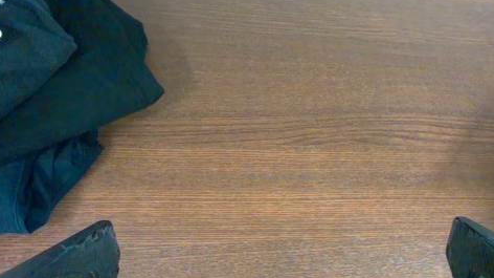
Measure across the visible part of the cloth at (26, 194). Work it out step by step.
Actual size ≈ 5.8 cm
Edge pixels: (15, 161), (38, 227)
Apparent size = √((38 − 15)² + (227 − 161)²) = 70 px
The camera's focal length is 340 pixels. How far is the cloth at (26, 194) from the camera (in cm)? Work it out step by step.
Depth = focal length × actual size ÷ apparent size = 340 × 5.8 ÷ 70 = 28.2 cm
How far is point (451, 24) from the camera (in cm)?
52.8
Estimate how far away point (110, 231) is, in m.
0.09
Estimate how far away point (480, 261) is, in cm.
8.0
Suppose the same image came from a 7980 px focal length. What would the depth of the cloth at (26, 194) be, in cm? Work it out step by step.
Depth = focal length × actual size ÷ apparent size = 7980 × 5.8 ÷ 70 = 661.2 cm
